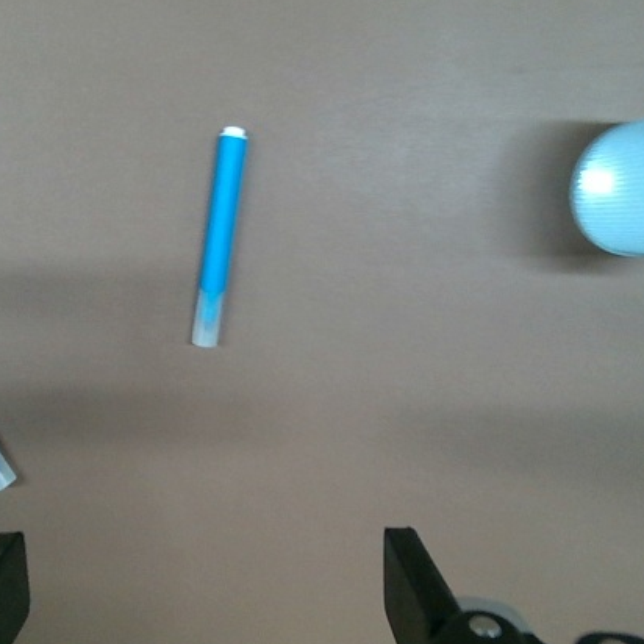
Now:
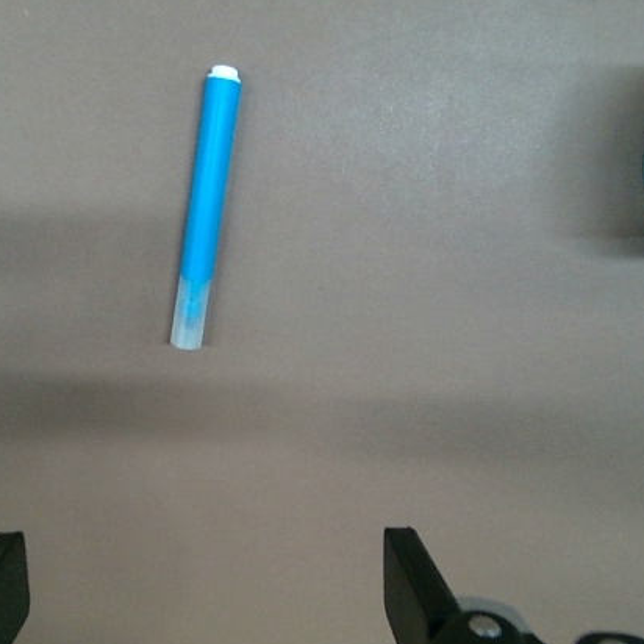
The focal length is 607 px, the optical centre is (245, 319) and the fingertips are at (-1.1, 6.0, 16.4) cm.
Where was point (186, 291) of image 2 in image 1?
[204, 300]
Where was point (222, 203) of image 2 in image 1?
[233, 232]
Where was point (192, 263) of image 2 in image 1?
[209, 279]
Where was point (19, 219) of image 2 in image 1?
[73, 246]
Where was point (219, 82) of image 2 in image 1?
[230, 139]
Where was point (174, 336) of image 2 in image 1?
[194, 337]
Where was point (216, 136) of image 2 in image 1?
[227, 180]
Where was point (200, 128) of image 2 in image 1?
[215, 174]
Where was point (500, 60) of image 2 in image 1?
[450, 118]
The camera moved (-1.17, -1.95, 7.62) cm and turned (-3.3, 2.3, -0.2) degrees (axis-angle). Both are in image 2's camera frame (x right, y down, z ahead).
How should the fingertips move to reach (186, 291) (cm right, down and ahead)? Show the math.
In image 1: (204, 300)
Lens distortion: small
Corrected for the turn = (204, 300) rotated by (3.3, -2.3, 0.2) degrees = (179, 265)
Disparity in y = 265 − 291 = -26 px
Pixels from centre = 265 − 319 = -54 px
Depth = (focal length × move down − pixels from centre × move ahead) / disparity = (607 × (-1.95) − (-54) × 7.62) / (-26) = (-1183.65 − (-411.48)) / (-26) = -772.17 / (-26) = 29.7 cm
Right of the camera = (x − centre x) × depth / focal length = (186 − 245) × 29.7 / 607 = -2.9 cm
Down from the camera = (y − centre y) × depth / focal length = (291 − 319) × 29.7 / 607 = -1.4 cm
From the fingertips = (right, down, depth) − fingertips = (-2.9, -1.4, 29.7) − (-1.1, 6.0, 16.4) = (-1.8, -7.4, 13.3) cm
Between the fingers? no
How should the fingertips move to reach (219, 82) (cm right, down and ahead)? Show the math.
In image 1: (230, 139)
Lens distortion: small
Corrected for the turn = (230, 139) rotated by (3.3, -2.3, 0.2) degrees = (206, 100)
Disparity in y = 100 − 82 = 18 px
Pixels from centre = 100 − 319 = -219 px
Depth = (focal length × move down − pixels from centre × move ahead) / disparity = (607 × (-1.95) − (-219) × 7.62) / 18 = (-1183.65 − (-1668.78)) / 18 = 485.13 / 18 = 27.0 cm
Right of the camera = (x − centre x) × depth / focal length = (219 − 245) × 27.0 / 607 = -1.2 cm
Down from the camera = (y − centre y) × depth / focal length = (82 − 319) × 27.0 / 607 = -10.5 cm
From the fingertips = (right, down, depth) − fingertips = (-1.2, -10.5, 27.0) − (-1.1, 6.0, 16.4) = (-0.1, -16.5, 10.6) cm
Between the fingers? no
